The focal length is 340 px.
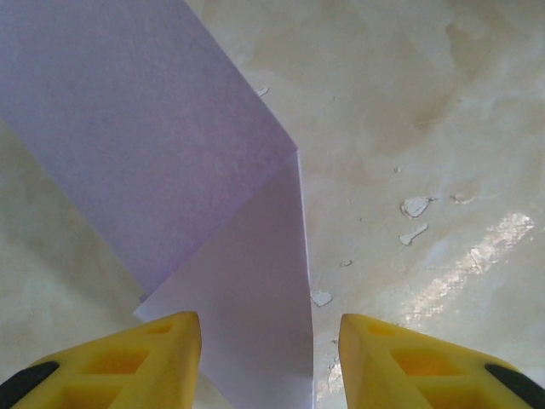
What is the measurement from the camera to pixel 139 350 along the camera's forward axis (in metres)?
0.072

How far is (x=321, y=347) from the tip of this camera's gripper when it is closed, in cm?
4.4

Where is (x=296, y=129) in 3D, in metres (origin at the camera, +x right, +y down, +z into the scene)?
(0.011, -0.029, 0.123)

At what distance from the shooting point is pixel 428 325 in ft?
0.391

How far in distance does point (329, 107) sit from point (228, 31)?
0.156 feet

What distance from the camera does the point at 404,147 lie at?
11.6cm

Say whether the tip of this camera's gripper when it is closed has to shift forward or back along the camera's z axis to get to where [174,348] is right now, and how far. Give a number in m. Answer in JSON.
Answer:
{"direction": "back", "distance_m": 0.022}

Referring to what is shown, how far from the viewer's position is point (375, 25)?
115 millimetres

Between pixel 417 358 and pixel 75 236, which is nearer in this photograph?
pixel 417 358

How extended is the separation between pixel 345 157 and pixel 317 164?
0.010 m

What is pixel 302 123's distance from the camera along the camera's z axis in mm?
122

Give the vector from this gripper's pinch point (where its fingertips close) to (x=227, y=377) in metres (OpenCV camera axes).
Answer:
(-0.016, 0.033, 0.038)

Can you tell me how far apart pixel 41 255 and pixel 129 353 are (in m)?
0.105

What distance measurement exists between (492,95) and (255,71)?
0.267ft

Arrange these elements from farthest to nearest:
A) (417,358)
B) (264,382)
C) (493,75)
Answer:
1. (264,382)
2. (493,75)
3. (417,358)

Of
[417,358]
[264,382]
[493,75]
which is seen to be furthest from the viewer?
[264,382]

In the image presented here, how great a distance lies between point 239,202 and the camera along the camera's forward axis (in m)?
0.124

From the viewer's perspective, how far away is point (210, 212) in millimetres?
127

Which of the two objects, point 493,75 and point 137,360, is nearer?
point 137,360

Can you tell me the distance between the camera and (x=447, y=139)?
0.113 m

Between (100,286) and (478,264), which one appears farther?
(100,286)

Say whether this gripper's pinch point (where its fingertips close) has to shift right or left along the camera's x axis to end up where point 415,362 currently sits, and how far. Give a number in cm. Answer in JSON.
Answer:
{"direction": "right", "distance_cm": 3.2}

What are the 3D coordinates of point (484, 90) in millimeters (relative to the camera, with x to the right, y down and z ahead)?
(72, -39, 110)

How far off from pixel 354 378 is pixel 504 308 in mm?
70

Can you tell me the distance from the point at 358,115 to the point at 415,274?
6.0 cm

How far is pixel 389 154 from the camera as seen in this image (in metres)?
0.117

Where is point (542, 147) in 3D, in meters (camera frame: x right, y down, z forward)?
(0.090, -0.019, 0.108)
